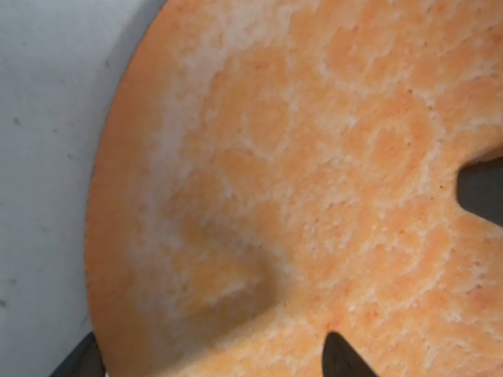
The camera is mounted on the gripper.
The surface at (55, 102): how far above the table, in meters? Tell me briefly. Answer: It's 0.000 m up.
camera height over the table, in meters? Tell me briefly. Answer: The camera is at 0.090 m.
